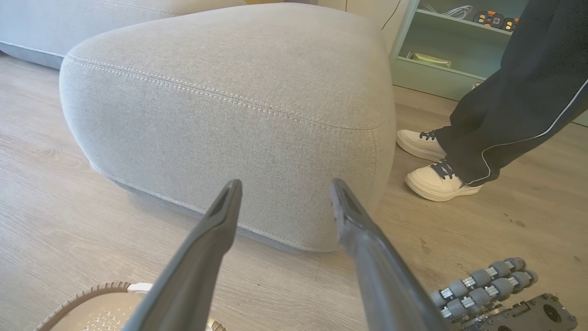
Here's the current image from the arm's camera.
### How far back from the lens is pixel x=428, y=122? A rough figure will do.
45 inches

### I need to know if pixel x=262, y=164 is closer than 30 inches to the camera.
yes

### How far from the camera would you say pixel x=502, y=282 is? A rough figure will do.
11 inches

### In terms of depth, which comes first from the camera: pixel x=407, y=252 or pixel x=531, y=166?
pixel x=407, y=252

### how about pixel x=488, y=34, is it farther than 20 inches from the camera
yes

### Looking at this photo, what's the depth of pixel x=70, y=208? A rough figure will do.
19 inches

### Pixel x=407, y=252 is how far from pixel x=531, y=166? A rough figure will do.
36 inches

